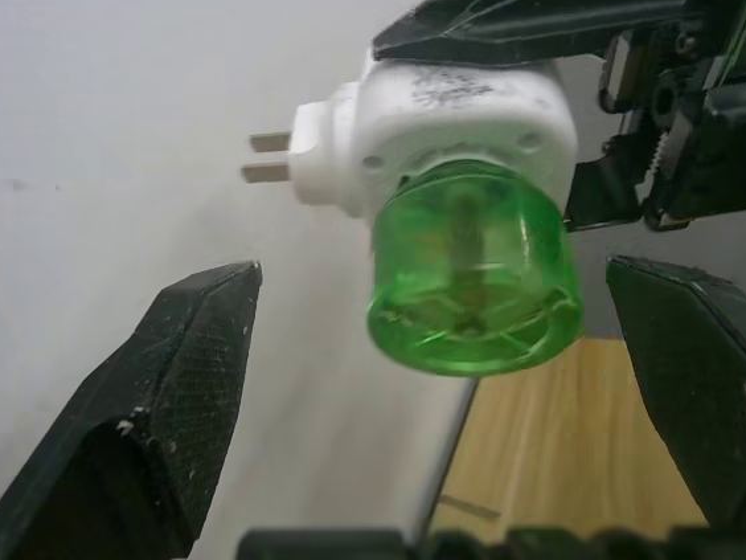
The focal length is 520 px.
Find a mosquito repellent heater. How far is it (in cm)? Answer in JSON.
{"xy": [434, 123], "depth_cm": 10.2}
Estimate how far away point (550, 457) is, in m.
0.408
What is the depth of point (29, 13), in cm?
13.7
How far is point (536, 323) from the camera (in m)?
0.101
